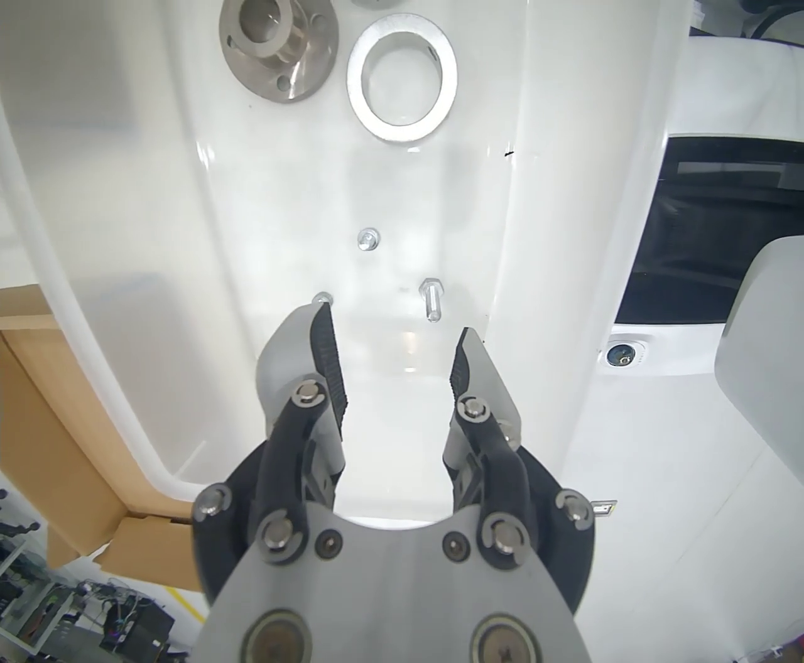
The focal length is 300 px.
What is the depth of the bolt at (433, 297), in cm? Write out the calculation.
True span: about 2.7 cm
Endpoints: (427, 278), (440, 319)
Span in pixels = sqrt((440 - 427)^2 + (319 - 278)^2) = 43 px
Distance = focal length * true span / span in pixels = 300 * 2.7 / 43 = 18.8 cm
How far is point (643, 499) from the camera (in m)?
1.335
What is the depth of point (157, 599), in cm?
239.0
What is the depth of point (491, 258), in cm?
17.8
